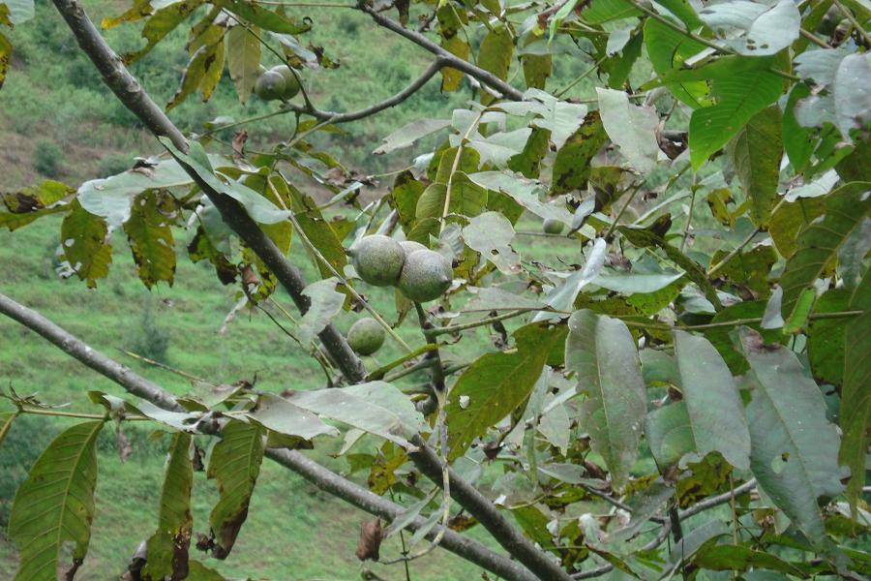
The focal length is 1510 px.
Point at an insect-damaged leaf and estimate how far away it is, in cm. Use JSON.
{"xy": [791, 435], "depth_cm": 111.5}
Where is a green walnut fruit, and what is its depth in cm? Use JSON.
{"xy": [377, 259], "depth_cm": 124.5}
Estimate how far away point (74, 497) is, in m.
1.262
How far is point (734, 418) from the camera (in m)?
1.104
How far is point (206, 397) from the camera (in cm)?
122.7
